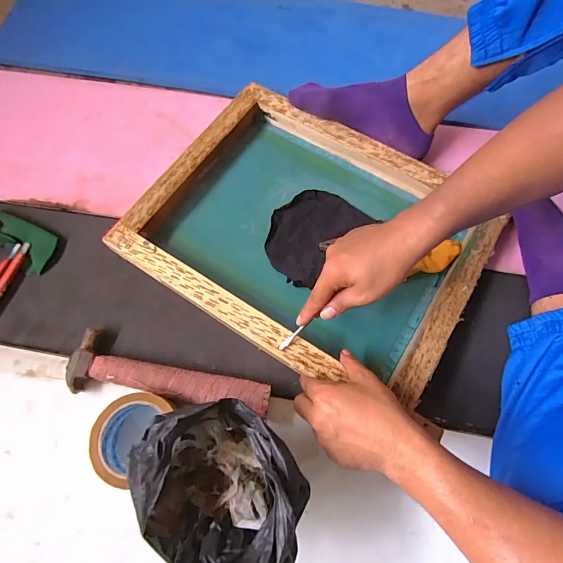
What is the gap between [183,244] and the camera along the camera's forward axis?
53.6 centimetres

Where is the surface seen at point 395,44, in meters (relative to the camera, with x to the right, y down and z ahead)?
(0.230, -0.477, 0.713)

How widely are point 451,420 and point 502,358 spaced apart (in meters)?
0.12

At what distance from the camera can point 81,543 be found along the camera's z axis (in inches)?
15.88

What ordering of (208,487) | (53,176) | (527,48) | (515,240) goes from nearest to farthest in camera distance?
(208,487), (527,48), (515,240), (53,176)

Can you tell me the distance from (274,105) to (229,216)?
0.686 feet

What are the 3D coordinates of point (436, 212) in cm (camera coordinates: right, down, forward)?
(15.5, -6.9, 35.6)

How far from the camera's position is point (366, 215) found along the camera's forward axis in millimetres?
564

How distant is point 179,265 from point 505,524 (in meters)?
0.44

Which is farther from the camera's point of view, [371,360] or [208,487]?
[371,360]

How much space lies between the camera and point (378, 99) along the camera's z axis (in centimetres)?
54.5

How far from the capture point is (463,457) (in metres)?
0.44

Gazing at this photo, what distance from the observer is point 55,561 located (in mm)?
396

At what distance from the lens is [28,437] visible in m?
0.44

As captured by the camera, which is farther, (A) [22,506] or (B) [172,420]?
(A) [22,506]

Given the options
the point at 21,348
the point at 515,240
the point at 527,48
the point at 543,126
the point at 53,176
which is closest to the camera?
the point at 543,126

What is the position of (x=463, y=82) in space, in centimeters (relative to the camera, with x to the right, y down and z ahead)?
(25.1, -27.5, 48.9)

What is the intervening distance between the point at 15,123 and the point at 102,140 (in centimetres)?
15.4

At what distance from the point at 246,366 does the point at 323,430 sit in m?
0.15

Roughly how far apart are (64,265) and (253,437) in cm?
38.5

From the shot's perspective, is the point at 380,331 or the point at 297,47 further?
the point at 297,47

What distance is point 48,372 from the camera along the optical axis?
46.9 centimetres

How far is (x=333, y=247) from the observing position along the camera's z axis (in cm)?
40.6
